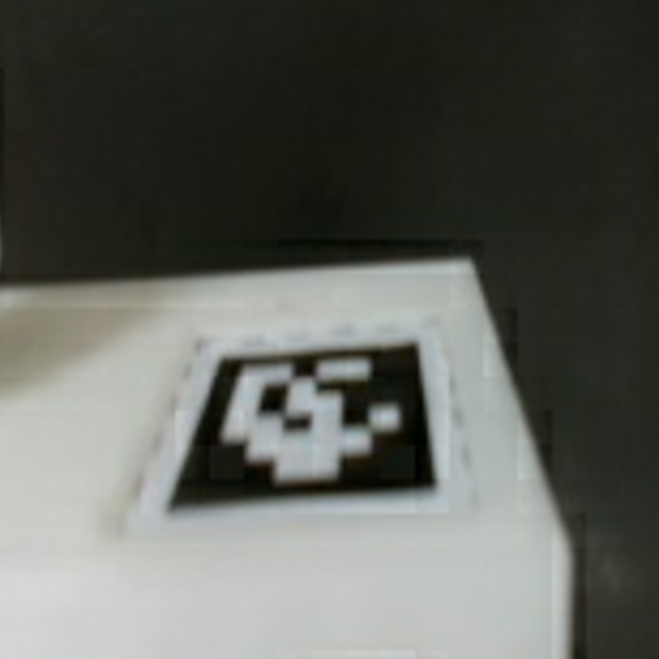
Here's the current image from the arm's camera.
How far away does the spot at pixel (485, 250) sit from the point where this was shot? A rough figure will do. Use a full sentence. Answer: The camera sees the spot at pixel (485, 250) at a depth of 13 centimetres.
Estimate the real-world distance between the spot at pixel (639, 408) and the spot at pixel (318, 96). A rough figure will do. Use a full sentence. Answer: The direct distance between the spot at pixel (639, 408) and the spot at pixel (318, 96) works out to 7 centimetres.
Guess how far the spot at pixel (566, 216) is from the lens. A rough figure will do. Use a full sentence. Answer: From where the picture was taken, the spot at pixel (566, 216) is about 13 centimetres away.
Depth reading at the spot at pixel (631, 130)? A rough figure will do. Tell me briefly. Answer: The depth of the spot at pixel (631, 130) is 12 centimetres.
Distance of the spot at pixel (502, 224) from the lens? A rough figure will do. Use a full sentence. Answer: The camera is separated from the spot at pixel (502, 224) by 13 centimetres.
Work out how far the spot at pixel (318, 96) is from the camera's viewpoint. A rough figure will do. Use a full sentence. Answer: From the lens, the spot at pixel (318, 96) is about 13 centimetres away.
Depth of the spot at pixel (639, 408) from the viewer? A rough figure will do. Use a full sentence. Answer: The spot at pixel (639, 408) lies at roughly 13 centimetres from the camera.
